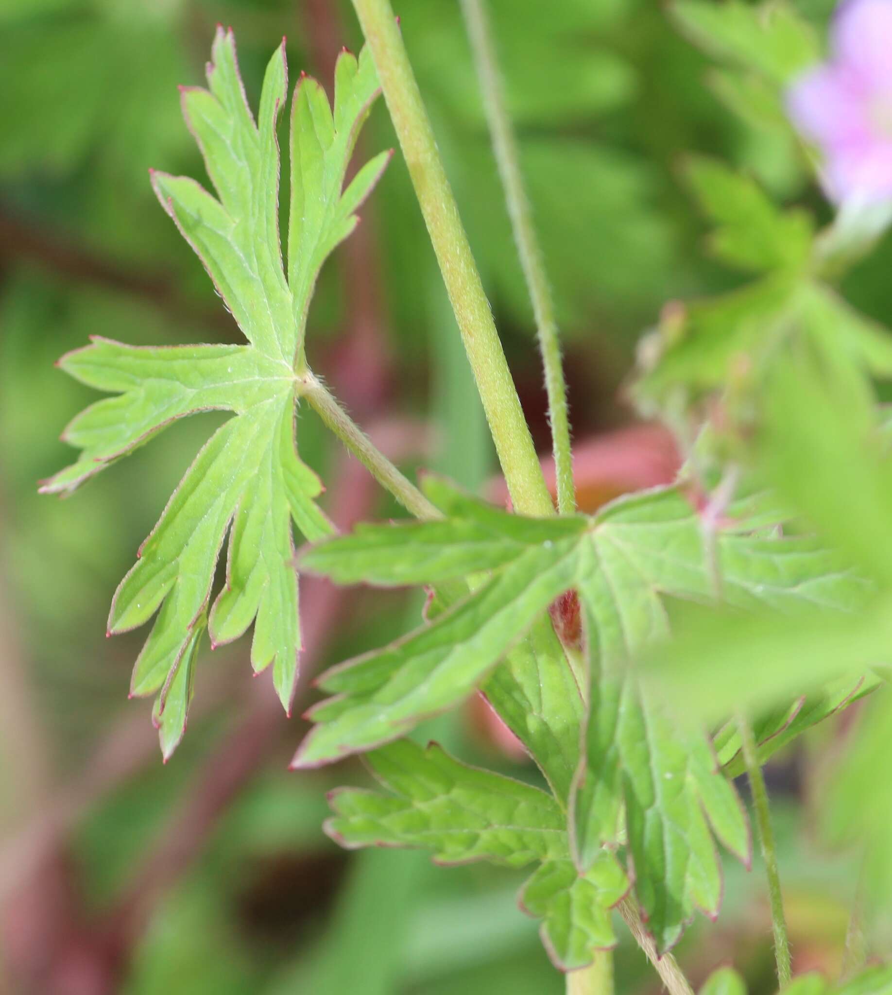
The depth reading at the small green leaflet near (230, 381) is 14.5 cm.
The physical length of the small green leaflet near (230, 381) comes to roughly 6.2 cm.
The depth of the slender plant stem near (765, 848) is 12.7 cm.
